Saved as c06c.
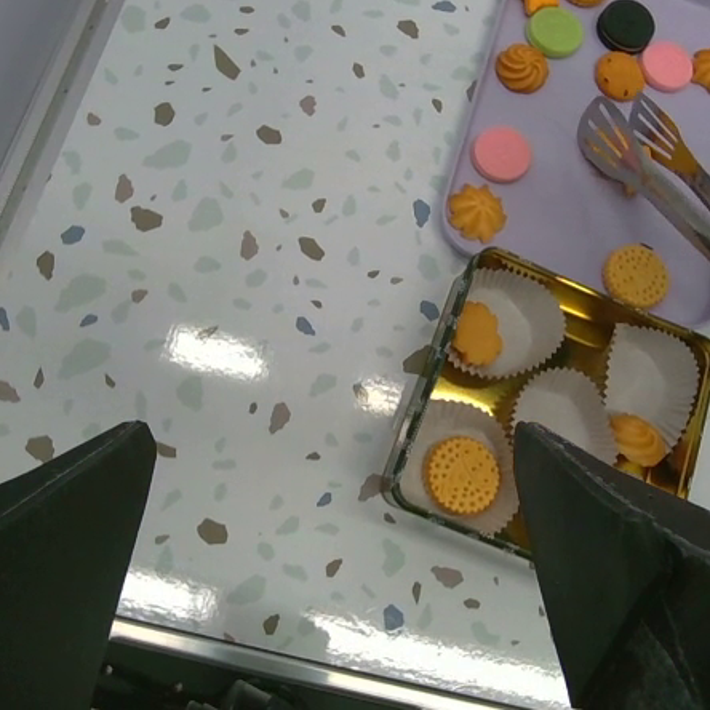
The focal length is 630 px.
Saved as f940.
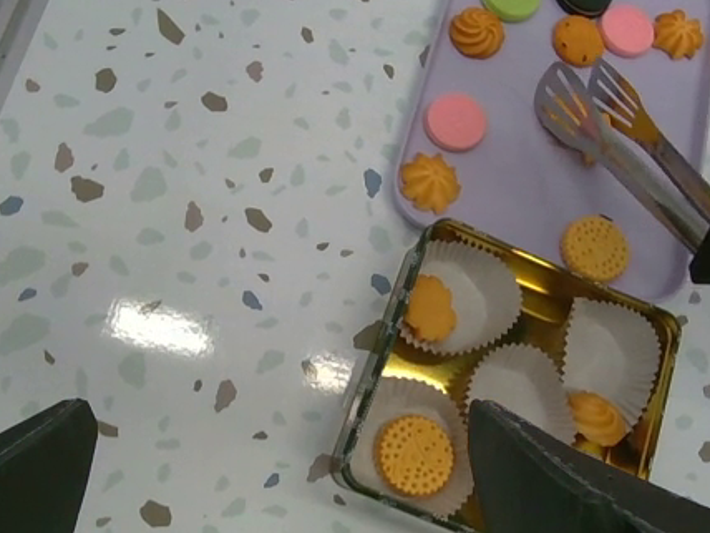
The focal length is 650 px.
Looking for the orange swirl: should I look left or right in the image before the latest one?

right

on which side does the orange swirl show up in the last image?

right

